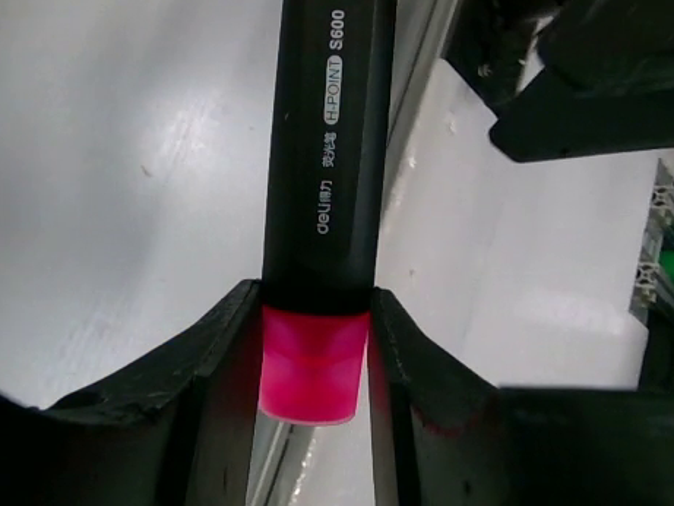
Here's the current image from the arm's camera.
<question>depth of the pink highlighter at (331,141)
No need to be exact.</question>
<answer>5 inches.</answer>
<question>Is the spot at (237,29) less than 20 inches away from where the picture was taken? (Y/N)</question>
<answer>Y.</answer>
<question>How far off is the pink highlighter at (331,141) from the spot at (237,29)? No need to be exact.</question>
<answer>9 inches.</answer>
<question>If I'm looking through this camera, how far away is the spot at (201,192)? No need to be exact.</question>
<answer>13 inches.</answer>
<question>What is the distance between the camera and the spot at (347,225)? No need to be exact.</question>
<answer>5 inches.</answer>
<question>What is the distance between the camera and the spot at (616,160)? No need to be exact.</question>
<answer>28 inches.</answer>
